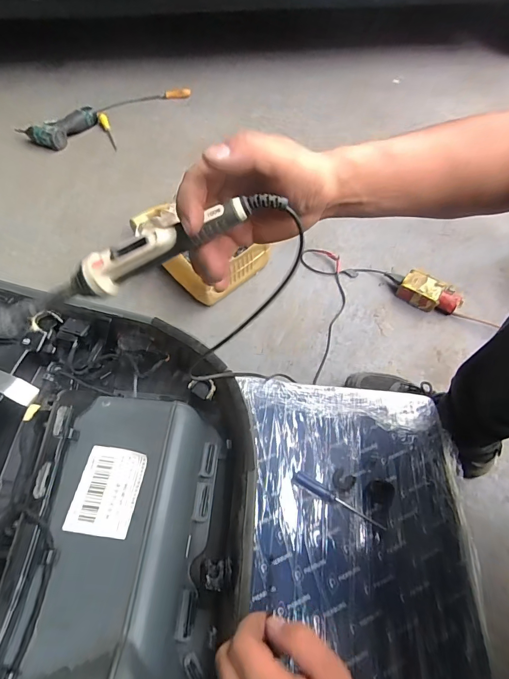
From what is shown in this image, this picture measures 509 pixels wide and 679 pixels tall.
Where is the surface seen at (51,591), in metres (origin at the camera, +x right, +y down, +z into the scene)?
(-0.171, 0.213, 0.301)

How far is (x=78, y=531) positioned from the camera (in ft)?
1.079

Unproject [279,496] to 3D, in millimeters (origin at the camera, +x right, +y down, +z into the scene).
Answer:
(31, 191, 432)

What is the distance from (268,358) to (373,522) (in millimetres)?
379

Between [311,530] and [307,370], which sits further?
[307,370]

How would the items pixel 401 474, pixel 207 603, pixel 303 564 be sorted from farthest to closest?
1. pixel 401 474
2. pixel 303 564
3. pixel 207 603

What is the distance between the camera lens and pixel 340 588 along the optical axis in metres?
0.386

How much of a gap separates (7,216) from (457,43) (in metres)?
2.049

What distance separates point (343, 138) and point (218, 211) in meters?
1.284

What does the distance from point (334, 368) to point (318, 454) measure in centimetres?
29.1

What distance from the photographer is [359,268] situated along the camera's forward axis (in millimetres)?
879

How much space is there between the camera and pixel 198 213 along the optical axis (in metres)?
0.226

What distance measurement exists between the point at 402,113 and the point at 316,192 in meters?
1.545

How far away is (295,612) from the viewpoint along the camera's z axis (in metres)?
0.371

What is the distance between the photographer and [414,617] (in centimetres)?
37.3

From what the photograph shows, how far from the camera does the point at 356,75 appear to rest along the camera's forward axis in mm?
1522

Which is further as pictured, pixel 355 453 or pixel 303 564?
pixel 355 453

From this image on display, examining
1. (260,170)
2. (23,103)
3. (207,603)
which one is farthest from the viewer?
(23,103)

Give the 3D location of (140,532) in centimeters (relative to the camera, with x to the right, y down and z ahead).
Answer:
(-10.9, 18.5, 34.0)

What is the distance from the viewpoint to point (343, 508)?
42.2 centimetres

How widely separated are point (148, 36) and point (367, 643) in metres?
1.928

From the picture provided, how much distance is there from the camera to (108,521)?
335 mm

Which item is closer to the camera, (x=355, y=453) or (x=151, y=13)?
(x=355, y=453)
